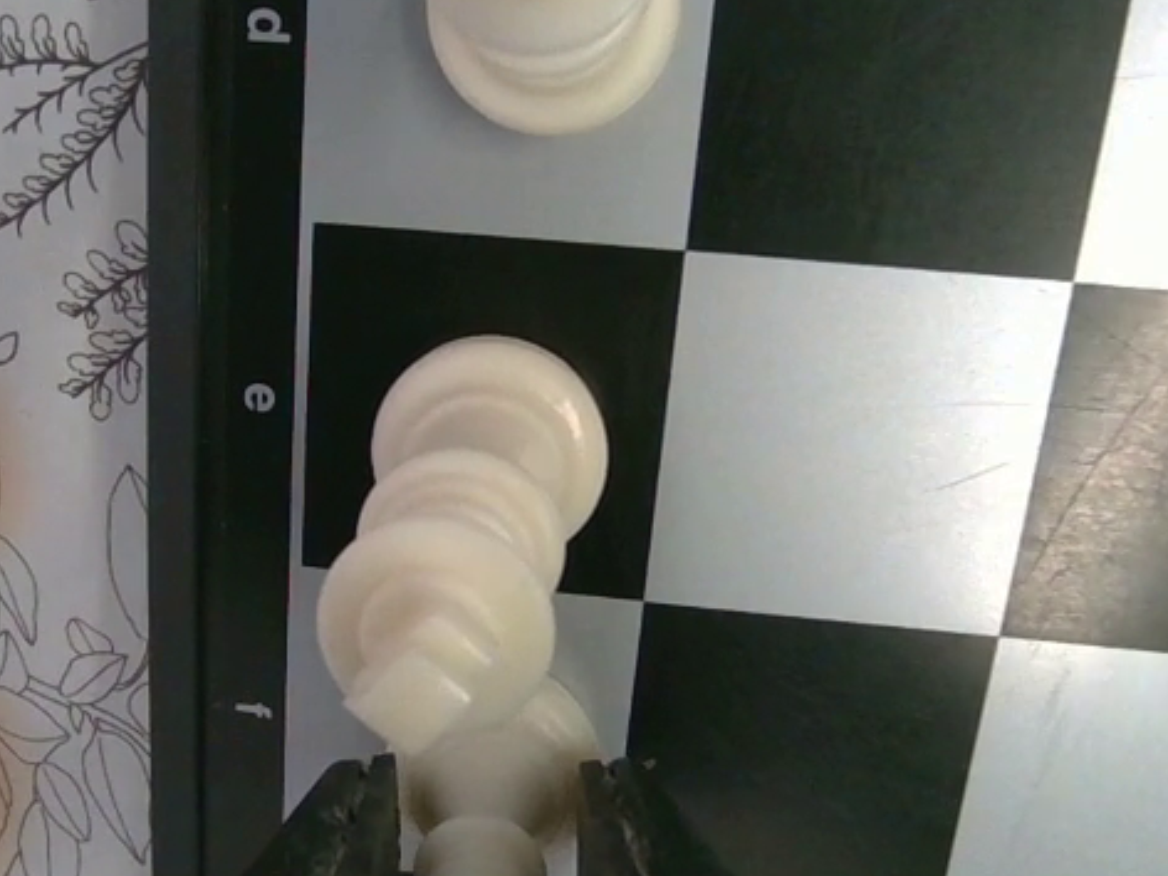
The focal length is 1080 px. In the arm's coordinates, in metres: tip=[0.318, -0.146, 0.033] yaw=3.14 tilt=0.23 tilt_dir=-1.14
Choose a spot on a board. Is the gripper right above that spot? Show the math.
Board: pixel (1010, 278)
Where the gripper would land: (485, 817)
Offset right in the image ≈ 0.043 m
Offset up in the image ≈ 0.046 m
Image right, in the arm's axes = (cos(yaw), sin(yaw)) = (cos(3.14), sin(3.14)) = (-1.000, 0.002)
Image up, in the arm's axes = (-sin(yaw), cos(yaw)) = (-0.002, -1.000)
Move = offset right × image right + offset up × image up = 0.043 × (-1.000, 0.002) + 0.046 × (-0.002, -1.000) = (-0.043, -0.046) m
Target = tip + move = (0.318, -0.146) + (-0.043, -0.046) = (0.275, -0.192) m
Distance to move = √((-0.043)² + (-0.046)²) = 0.063 m
Lined up (within 0.02 m)? 0.063 ≥ 0.02, so no
